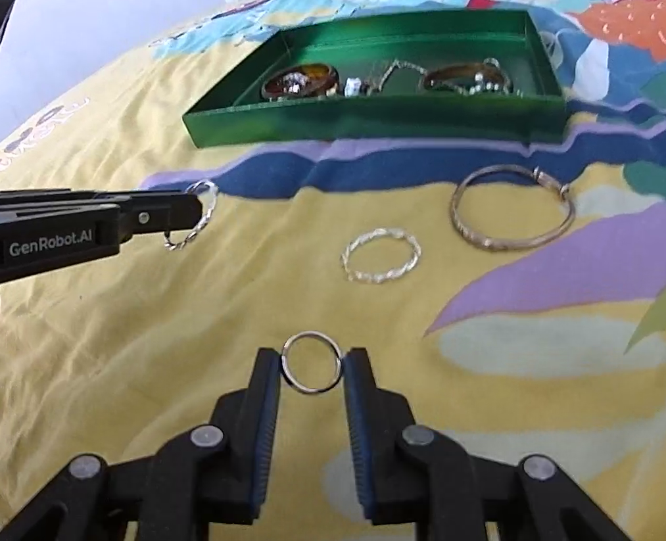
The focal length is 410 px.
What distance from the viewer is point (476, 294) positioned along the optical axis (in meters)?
0.17

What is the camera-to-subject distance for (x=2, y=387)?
209 millimetres

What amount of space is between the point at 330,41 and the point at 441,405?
439mm

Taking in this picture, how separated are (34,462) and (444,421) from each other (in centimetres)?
21.8

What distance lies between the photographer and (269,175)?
0.893 feet

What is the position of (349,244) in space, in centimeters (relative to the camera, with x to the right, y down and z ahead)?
(0.9, -1.4, 21.5)

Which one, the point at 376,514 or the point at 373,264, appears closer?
the point at 376,514

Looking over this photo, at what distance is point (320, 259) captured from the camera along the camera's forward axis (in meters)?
0.21

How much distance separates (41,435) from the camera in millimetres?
176

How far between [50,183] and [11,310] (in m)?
0.20

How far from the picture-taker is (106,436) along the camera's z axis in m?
0.17

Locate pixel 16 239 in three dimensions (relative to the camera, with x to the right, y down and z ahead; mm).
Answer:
(-92, -8, 91)

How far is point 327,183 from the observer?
0.836 ft

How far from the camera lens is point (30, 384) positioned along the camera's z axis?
20.5cm

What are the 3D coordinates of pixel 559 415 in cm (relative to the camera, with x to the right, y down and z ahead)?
(8.1, 5.2, 12.0)

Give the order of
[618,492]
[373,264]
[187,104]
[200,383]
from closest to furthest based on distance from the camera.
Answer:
1. [618,492]
2. [200,383]
3. [373,264]
4. [187,104]

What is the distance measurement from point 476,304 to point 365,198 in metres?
0.10

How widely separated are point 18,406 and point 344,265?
23.1 cm

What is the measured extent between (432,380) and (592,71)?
286mm

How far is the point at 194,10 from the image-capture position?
2061 mm

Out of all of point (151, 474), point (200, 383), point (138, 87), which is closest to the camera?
point (151, 474)

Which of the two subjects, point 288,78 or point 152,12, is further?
point 152,12
